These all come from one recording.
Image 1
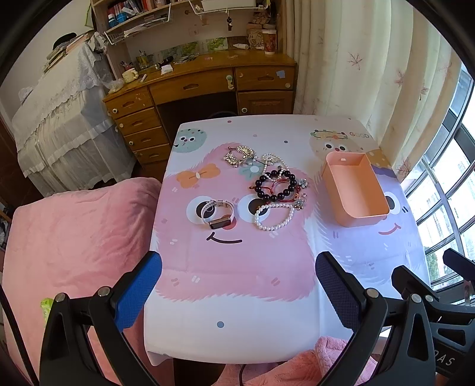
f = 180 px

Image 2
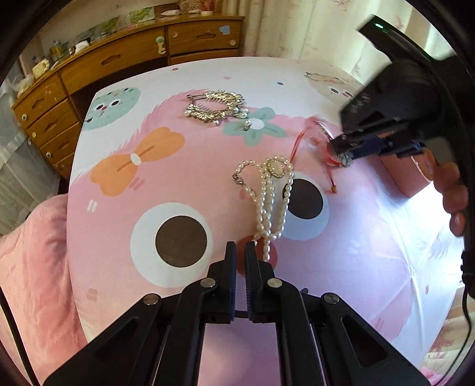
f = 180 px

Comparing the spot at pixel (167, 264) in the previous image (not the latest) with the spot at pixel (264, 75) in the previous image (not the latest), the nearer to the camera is the spot at pixel (167, 264) in the previous image (not the latest).
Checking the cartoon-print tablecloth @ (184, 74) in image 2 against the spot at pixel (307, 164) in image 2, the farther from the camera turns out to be the cartoon-print tablecloth @ (184, 74) in image 2.
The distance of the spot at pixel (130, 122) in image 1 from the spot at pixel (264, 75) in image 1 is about 88 cm.
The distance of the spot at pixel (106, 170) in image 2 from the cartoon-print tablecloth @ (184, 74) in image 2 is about 22 cm.
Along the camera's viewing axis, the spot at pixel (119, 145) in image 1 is 115 cm out.
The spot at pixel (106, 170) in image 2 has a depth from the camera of 16 cm.
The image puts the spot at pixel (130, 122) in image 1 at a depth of 99 cm.
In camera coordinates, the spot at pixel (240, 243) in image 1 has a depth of 34 cm.
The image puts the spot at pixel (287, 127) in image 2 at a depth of 20 cm.
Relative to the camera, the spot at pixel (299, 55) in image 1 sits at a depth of 68 cm.
